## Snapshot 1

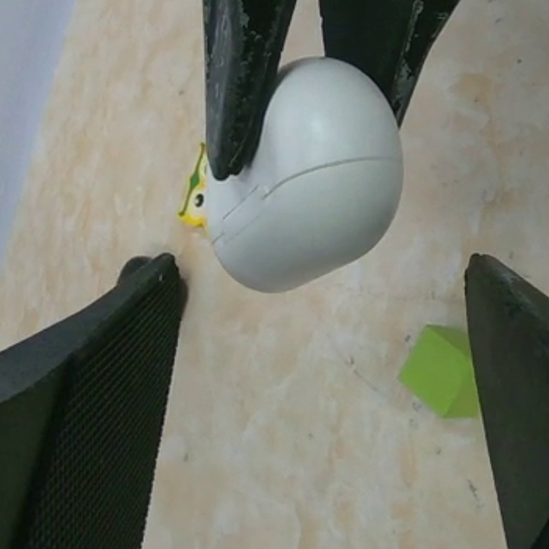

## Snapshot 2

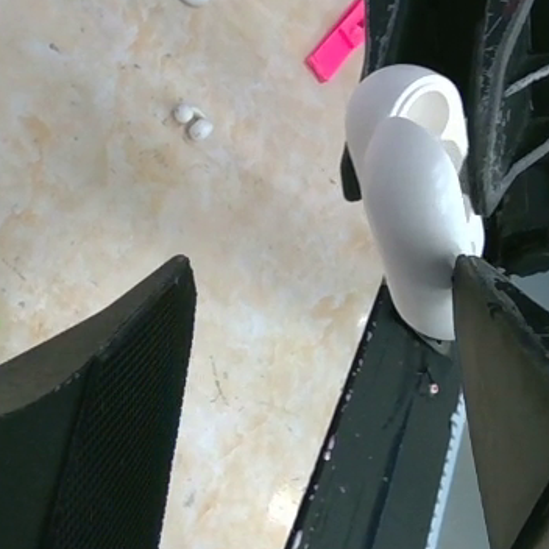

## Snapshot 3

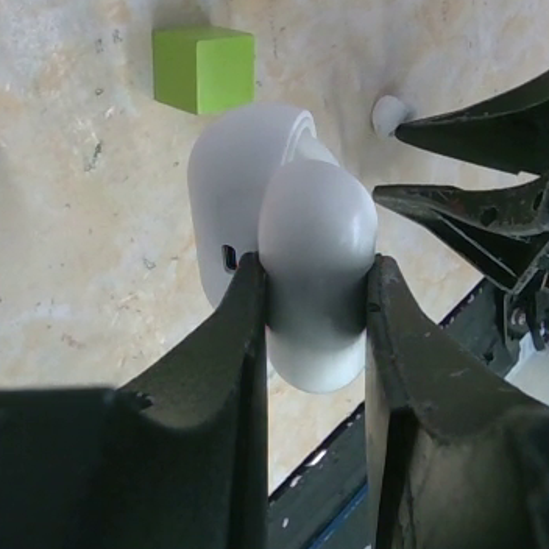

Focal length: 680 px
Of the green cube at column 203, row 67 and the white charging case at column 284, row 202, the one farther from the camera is the green cube.
